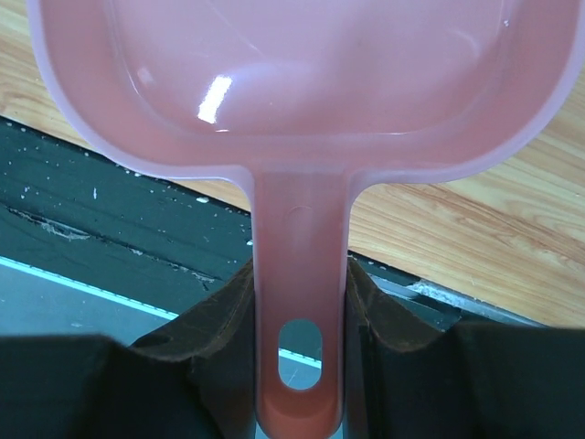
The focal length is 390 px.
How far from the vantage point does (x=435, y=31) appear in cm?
10.8

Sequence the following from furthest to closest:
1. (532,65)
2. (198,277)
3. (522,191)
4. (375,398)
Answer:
1. (198,277)
2. (522,191)
3. (532,65)
4. (375,398)

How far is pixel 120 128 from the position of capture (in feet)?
0.357

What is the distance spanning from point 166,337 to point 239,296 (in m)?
0.030

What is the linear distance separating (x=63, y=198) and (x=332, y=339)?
0.226 metres

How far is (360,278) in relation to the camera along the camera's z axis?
11.6 cm

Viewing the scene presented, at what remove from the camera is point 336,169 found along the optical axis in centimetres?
10.3

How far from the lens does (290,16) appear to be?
11.0cm

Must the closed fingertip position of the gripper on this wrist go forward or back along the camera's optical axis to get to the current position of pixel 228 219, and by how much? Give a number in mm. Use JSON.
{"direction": "forward", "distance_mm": 109}

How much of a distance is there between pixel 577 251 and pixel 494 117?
0.636 ft

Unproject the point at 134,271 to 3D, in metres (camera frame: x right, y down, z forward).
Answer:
(-0.116, 0.038, 0.291)

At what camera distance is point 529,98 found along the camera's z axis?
0.326ft

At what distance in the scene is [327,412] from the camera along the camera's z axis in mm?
112

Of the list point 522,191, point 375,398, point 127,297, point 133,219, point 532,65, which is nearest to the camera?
point 375,398

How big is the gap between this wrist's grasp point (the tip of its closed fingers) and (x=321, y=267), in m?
0.042

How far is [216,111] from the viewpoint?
0.121 m

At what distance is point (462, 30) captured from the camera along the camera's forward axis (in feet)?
0.350

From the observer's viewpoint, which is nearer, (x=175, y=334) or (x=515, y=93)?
(x=175, y=334)

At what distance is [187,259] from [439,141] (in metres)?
0.209

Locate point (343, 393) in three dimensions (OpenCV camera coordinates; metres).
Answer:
(0.015, 0.051, 0.113)

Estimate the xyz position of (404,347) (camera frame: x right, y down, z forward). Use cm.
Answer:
(1.8, 2.1, 6.2)

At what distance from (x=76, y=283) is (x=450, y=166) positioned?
30.1 cm

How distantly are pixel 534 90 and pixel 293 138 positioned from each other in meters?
0.066

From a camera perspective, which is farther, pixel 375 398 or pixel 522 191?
pixel 522 191

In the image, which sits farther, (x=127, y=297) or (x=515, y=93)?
(x=127, y=297)

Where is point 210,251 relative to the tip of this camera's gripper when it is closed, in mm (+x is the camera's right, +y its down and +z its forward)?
(-54, 5, 125)

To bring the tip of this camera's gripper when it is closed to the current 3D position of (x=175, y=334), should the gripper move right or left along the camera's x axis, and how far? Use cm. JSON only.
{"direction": "left", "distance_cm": 2.0}
